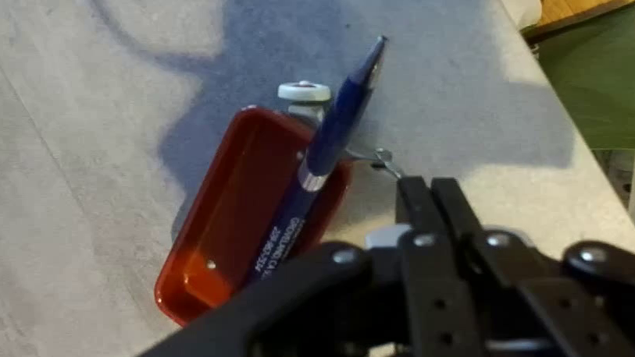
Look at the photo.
How much distance separates the camera from the blue pen seen at [330, 137] (cm)? Leave out the unit. 20
How much distance separates the camera from point [115, 26] (cm)? Leave out the unit. 27
How much distance separates the camera from point [148, 97] (cm)? Leave out the unit. 27
